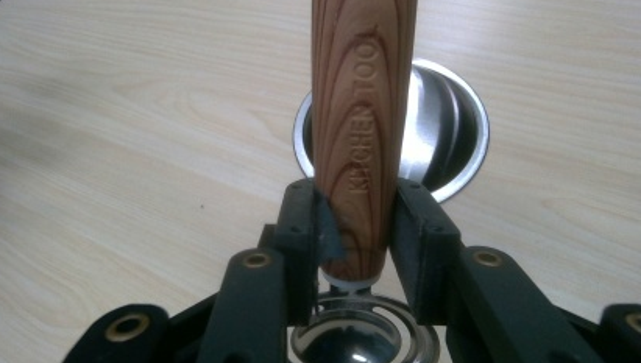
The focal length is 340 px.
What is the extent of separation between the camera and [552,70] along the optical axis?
0.860 ft

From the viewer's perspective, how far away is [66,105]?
341 millimetres

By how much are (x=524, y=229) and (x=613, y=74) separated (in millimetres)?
149

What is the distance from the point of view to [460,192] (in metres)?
0.230

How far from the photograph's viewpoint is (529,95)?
256 mm

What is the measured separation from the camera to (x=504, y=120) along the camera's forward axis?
24.9cm

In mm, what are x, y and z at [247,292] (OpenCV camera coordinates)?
(-13, 20, 60)

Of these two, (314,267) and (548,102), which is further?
(548,102)

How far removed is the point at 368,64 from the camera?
77 millimetres

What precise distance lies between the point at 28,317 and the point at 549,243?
36.1cm

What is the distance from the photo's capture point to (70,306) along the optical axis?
0.804 feet

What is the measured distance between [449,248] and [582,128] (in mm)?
232

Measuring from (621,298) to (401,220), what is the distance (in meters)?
0.185

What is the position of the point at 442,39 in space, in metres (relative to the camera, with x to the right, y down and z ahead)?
(0.106, -0.124, 0.294)

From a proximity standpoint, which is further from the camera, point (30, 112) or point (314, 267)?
point (30, 112)

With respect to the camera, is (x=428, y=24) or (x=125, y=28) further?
(x=125, y=28)

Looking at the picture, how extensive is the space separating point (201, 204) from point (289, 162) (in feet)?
0.247

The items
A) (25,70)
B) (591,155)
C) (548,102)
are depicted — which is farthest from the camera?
(25,70)

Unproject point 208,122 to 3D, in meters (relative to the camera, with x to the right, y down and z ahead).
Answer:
(-0.099, -0.052, 0.299)

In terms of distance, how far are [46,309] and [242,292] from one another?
275mm

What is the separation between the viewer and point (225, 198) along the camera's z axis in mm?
262

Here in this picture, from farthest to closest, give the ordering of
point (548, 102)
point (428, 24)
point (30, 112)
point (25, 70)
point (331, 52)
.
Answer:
point (25, 70), point (30, 112), point (428, 24), point (548, 102), point (331, 52)

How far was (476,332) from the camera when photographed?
64 millimetres
